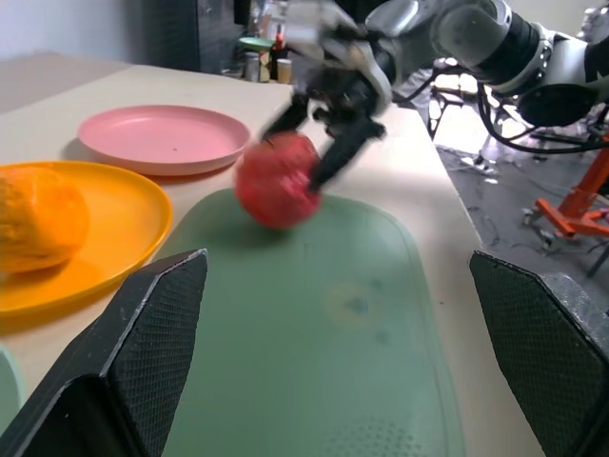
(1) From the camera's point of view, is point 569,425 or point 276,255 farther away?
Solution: point 276,255
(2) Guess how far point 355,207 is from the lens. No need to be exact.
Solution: roughly 0.38 m
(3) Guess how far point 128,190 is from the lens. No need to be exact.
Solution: roughly 0.34 m
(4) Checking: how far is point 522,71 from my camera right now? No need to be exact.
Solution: roughly 0.34 m
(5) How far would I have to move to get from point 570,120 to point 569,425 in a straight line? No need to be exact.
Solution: roughly 0.39 m
